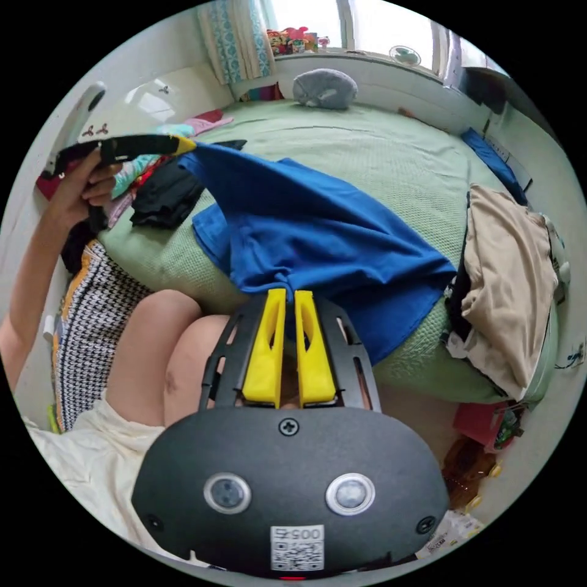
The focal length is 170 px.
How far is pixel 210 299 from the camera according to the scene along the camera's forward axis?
283mm

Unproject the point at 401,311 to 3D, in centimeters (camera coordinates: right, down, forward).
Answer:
(14.0, 1.9, 20.0)

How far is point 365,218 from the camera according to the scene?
0.221 metres

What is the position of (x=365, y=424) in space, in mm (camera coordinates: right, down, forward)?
(23, 42, 44)

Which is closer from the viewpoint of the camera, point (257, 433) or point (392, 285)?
point (257, 433)

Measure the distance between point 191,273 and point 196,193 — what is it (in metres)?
0.224

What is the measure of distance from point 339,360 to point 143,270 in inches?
20.01

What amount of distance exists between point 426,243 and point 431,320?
11.7 centimetres

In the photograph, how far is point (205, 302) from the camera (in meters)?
0.294

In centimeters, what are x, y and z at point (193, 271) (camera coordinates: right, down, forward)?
(-19.3, -4.8, 28.7)

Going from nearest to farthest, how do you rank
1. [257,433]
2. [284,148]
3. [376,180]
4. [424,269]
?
[257,433], [424,269], [376,180], [284,148]

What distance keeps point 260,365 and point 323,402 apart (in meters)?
0.031

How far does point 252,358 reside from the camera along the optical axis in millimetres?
73

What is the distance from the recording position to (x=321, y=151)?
1.177 ft

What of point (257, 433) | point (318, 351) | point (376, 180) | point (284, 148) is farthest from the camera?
point (284, 148)

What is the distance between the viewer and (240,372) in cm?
6.6

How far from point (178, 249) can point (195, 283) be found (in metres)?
0.106

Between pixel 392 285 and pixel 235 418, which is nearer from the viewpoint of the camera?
pixel 235 418

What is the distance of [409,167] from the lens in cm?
30.6

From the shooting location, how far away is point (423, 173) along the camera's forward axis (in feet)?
0.963

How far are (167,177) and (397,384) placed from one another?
739 mm

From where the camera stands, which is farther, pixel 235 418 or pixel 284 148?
pixel 284 148

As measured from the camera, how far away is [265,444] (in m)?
0.040
